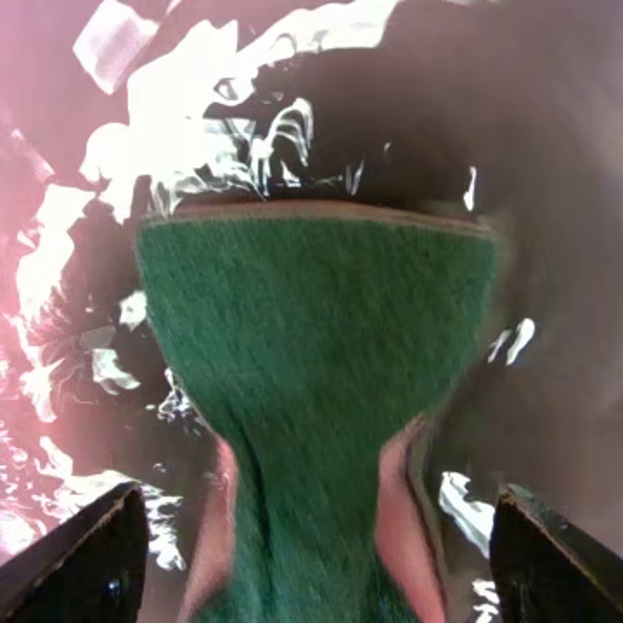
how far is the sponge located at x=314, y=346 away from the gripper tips The distance from the fingertips to the sponge located at x=314, y=346 is 3 cm.
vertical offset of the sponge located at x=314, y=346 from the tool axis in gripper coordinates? The TCP, moving up or down in the gripper frame to center on the sponge located at x=314, y=346, needs to go 3 cm up.
